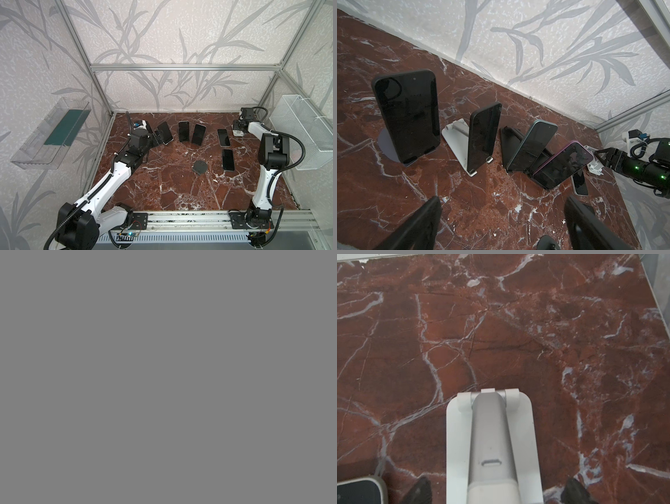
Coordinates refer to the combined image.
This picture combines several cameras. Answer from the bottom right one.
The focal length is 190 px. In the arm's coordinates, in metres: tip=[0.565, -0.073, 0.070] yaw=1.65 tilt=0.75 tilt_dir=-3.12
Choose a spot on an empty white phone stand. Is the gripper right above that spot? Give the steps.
Empty white phone stand: at (492, 440)
Where the gripper would land: (492, 487)
Error right in the picture ≈ 0.001 m
Error up in the picture ≈ 0.019 m
Picture right, in the arm's axes = (cos(yaw), sin(yaw)) = (cos(1.65), sin(1.65)) = (-0.079, 0.997)
Picture up, in the arm's axes = (-sin(yaw), cos(yaw)) = (-0.997, -0.079)
Move = error right × picture right + error up × picture up = 0.001 × (-0.079, 0.997) + 0.019 × (-0.997, -0.079) = (-0.019, -0.001) m
Goal = tip + move = (0.565, -0.073) + (-0.019, -0.001) = (0.546, -0.074) m
Distance to move = √((-0.019)² + (-0.001)²) = 0.019 m
Lined up (within 0.02 m)? 0.019 < 0.02, so yes
